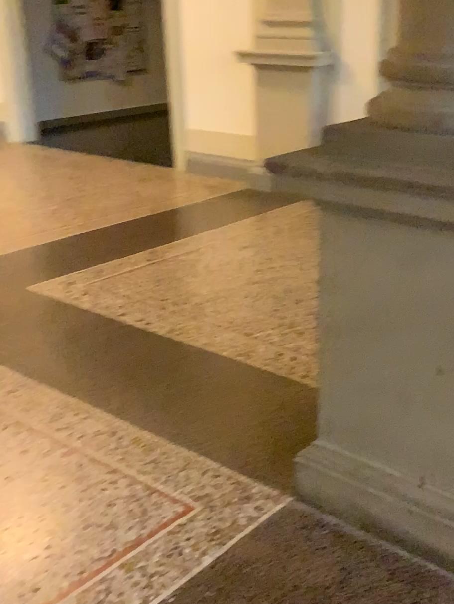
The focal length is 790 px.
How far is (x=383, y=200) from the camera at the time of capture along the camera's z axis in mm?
1541

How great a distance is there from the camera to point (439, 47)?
5.07 feet

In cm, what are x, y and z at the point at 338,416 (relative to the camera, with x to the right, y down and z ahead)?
(27, 28, 191)

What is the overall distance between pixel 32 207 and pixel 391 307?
3.72 metres

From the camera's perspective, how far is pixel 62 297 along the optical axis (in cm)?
357

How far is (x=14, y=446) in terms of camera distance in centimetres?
240

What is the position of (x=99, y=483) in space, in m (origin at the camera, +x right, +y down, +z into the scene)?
(-0.35, 0.50, 2.19)

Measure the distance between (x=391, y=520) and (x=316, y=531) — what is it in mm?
206

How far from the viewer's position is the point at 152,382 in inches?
108

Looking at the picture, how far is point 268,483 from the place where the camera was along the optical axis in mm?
2165

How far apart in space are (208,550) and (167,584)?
0.48 ft

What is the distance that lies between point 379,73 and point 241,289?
2.03 metres

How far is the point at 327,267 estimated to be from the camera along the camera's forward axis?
1788 millimetres

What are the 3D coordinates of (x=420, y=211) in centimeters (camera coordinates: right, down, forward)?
(37, -17, 151)

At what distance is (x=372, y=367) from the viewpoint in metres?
1.80

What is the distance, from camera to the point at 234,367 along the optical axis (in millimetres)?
2843
